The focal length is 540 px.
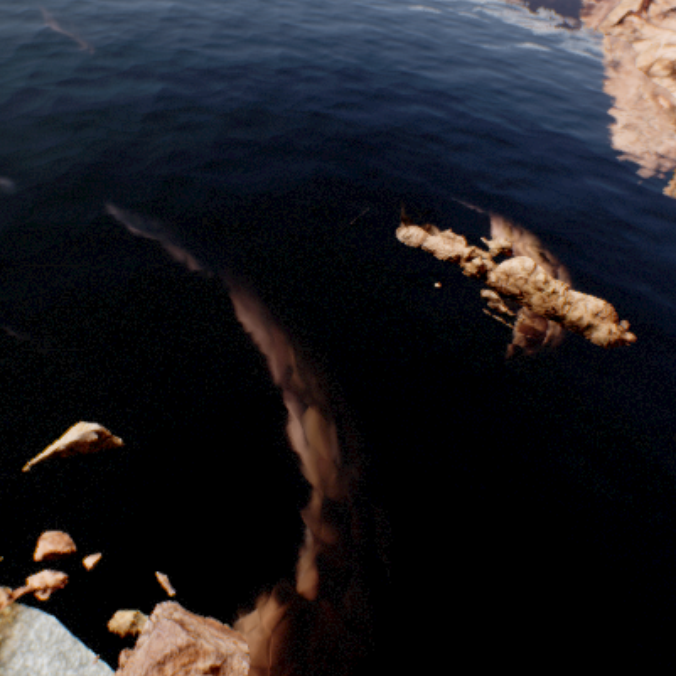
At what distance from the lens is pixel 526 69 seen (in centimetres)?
7666

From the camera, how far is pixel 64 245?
34399 mm

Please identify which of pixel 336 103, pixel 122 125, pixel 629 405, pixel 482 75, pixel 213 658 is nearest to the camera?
pixel 213 658

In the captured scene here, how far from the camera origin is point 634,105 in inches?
2909

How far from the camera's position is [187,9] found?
69761mm

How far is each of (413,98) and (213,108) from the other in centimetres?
2482

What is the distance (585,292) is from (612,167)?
2461 cm

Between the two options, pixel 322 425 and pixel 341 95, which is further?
pixel 341 95

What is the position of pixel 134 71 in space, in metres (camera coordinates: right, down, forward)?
(-22.14, -28.81, 53.56)

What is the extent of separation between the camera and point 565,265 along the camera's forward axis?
145 ft

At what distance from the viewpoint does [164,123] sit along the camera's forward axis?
155 ft

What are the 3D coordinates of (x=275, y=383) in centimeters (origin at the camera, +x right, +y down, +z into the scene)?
(-362, 241, 3074)

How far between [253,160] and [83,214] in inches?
624

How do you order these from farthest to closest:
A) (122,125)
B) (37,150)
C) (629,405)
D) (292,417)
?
(122,125)
(37,150)
(629,405)
(292,417)

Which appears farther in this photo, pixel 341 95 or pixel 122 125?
pixel 341 95

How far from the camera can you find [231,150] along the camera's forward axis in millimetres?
46435

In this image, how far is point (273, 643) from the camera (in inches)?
892

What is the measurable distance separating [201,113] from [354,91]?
19782 millimetres

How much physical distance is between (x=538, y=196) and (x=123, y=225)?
1476 inches

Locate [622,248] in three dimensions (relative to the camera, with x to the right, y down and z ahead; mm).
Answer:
(24201, -7940, 47653)

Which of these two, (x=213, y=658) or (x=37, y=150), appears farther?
(x=37, y=150)

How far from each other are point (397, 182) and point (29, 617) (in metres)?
40.2

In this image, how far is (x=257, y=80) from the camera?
5766 centimetres
